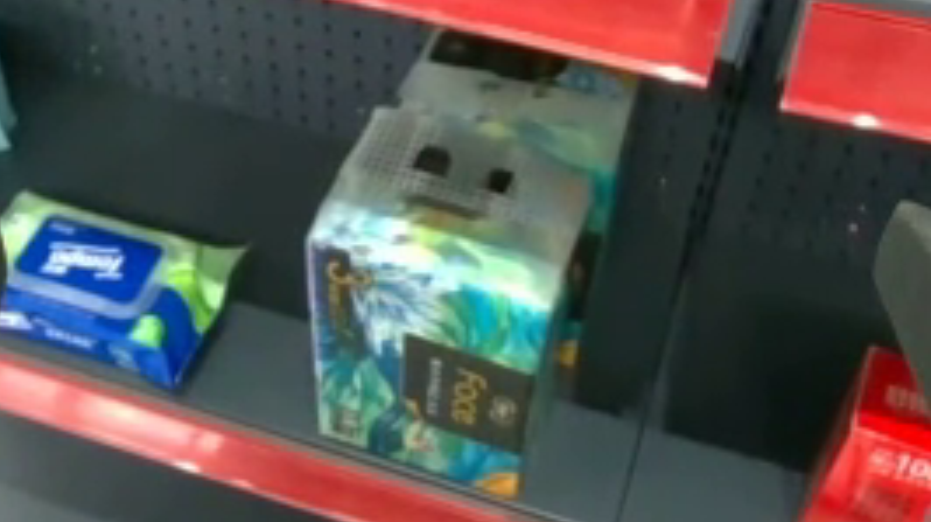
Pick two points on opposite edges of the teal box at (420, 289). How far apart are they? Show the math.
Real span ≈ 13.4 cm
Endpoints: (311, 254), (554, 332)
Apparent span = √((554 - 311)² + (332 - 254)²) = 255 px
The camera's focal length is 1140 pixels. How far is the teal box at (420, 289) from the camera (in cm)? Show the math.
Depth = focal length × real span / apparent span = 1140 × 13.4 / 255 = 59.9 cm
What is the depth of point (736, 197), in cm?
82.1
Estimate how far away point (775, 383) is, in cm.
77.0
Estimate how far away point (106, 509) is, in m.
1.097
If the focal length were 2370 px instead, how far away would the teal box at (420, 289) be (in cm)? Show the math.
Depth = focal length × real span / apparent span = 2370 × 13.4 / 255 = 124.5 cm
